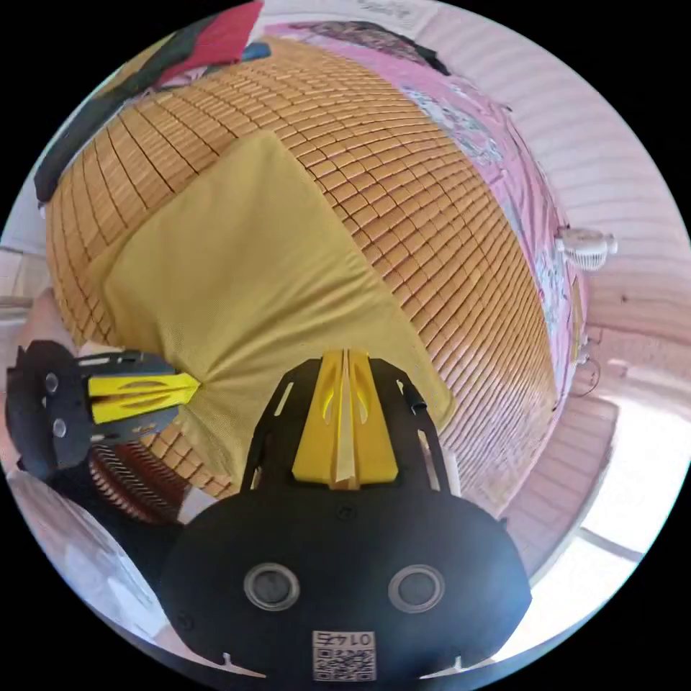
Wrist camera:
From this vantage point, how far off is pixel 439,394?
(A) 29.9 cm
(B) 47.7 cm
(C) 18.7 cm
A
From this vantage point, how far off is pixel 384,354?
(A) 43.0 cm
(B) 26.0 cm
B
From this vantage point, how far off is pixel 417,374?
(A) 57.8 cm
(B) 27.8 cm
B
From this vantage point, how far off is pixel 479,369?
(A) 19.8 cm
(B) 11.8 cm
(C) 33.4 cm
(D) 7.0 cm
C
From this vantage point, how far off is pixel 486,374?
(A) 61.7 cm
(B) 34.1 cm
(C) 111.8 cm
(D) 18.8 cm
B
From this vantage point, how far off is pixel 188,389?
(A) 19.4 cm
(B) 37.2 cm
A
